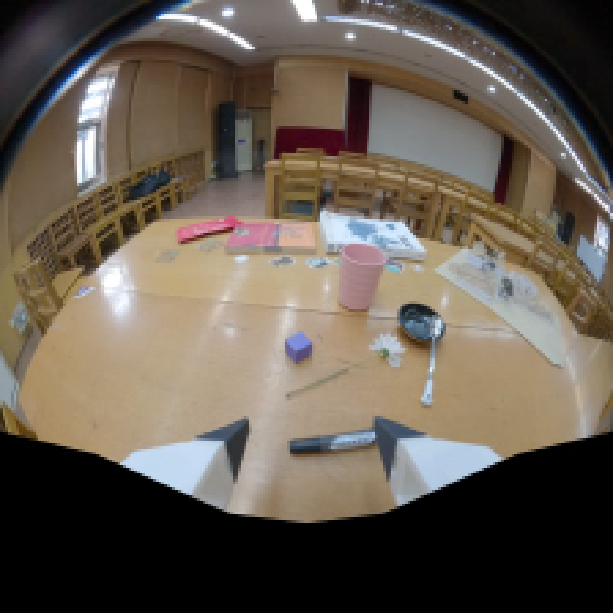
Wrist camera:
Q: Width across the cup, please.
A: 6.5 cm.
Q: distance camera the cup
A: 37.0 cm.
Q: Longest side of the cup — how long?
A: 11.5 cm.
